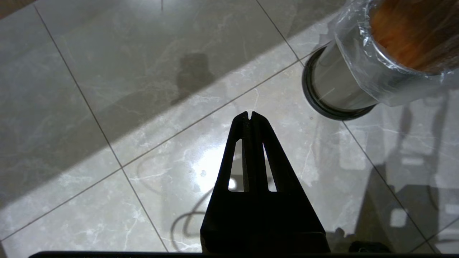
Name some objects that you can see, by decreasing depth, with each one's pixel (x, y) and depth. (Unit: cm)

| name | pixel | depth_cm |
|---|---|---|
| metal trash can | [330, 87] | 59.5 |
| clear plastic bag | [398, 52] | 53.4 |

